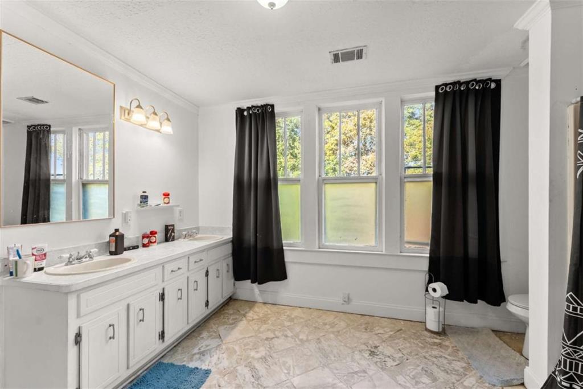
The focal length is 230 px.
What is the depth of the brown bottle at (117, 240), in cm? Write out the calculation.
Endpoints: (116, 228), (116, 255)
Real span ≈ 22.5 cm
Span in pixels = 255 - 228 = 27 px
Depth = focal length * real span / span in pixels = 230 * 22.5 / 27 = 191.7 cm
